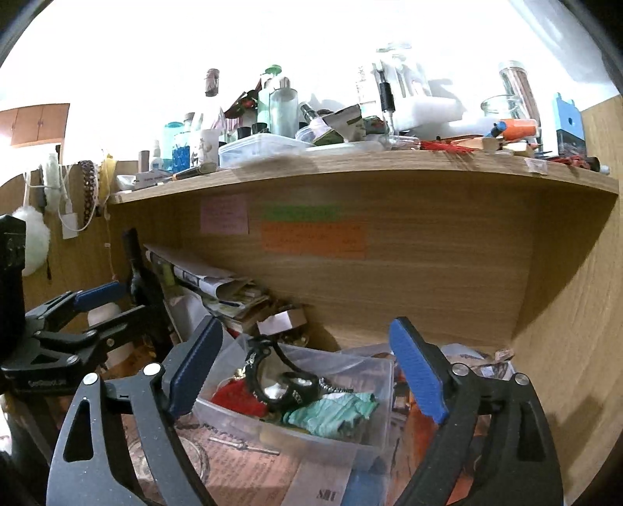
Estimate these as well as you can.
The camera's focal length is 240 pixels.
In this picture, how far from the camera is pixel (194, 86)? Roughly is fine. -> Maybe 47 centimetres.
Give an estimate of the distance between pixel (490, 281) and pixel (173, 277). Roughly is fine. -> It comes to 58 centimetres.
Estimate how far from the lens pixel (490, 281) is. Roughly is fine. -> It's 32 centimetres away.
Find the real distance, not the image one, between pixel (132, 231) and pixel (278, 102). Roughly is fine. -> About 32 centimetres.
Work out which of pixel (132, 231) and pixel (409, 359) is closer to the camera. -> That's pixel (409, 359).
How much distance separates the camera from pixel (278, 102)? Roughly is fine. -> Estimated at 29 centimetres.
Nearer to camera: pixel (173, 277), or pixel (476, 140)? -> Pixel (476, 140) is closer to the camera.
